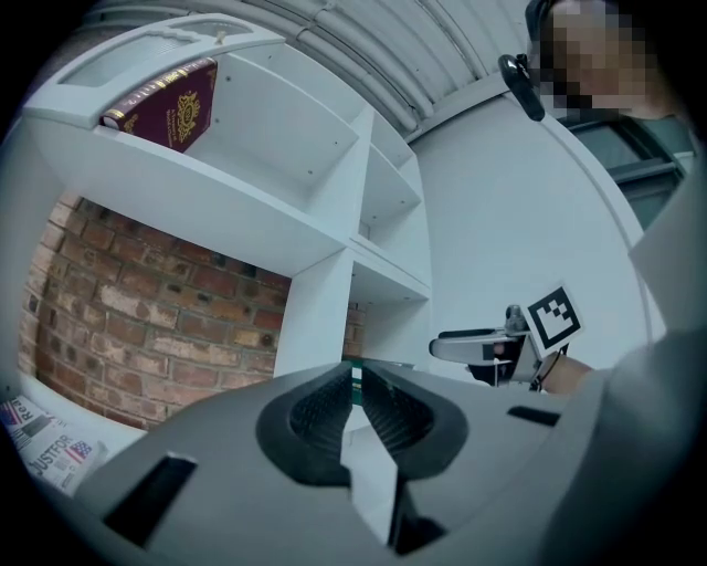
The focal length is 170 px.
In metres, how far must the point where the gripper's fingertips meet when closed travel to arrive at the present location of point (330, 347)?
0.109

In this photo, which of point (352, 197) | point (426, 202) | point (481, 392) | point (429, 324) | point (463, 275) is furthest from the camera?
point (426, 202)

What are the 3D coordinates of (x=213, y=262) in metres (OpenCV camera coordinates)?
(-0.358, -0.051, 0.351)

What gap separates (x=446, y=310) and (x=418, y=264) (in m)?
0.350

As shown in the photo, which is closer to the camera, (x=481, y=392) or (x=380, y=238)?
(x=481, y=392)

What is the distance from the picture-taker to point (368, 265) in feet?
0.867

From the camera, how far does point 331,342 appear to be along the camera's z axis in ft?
0.690

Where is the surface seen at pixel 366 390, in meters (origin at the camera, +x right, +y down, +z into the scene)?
(0.008, 0.073, 0.101)

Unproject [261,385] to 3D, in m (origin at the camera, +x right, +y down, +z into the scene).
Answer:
(-0.045, 0.050, 0.067)

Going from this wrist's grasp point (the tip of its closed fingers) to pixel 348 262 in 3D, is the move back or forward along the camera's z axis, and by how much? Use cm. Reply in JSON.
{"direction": "forward", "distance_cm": 13.2}

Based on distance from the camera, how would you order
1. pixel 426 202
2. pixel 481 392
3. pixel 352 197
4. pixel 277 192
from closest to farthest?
pixel 481 392
pixel 352 197
pixel 277 192
pixel 426 202

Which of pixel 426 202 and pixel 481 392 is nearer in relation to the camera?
pixel 481 392

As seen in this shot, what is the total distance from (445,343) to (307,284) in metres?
0.253

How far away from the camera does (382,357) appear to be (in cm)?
45.0

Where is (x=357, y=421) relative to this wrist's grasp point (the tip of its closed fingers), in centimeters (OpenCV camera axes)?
(-0.3, 14.7, 8.9)

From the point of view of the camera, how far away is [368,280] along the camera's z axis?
0.319m

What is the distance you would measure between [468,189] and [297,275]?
0.974 meters

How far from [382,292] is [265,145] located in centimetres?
51.7

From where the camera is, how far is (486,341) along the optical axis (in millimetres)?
152

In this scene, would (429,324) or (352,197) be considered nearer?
(352,197)

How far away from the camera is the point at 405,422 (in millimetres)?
65

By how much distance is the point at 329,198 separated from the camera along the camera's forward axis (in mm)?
349

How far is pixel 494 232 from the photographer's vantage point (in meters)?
0.595

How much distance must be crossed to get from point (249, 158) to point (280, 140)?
11.2 centimetres

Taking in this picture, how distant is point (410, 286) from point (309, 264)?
8.36 inches

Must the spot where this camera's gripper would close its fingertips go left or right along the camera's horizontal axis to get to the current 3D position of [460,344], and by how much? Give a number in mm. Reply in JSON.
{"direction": "right", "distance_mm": 116}

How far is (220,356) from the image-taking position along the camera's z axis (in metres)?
0.326
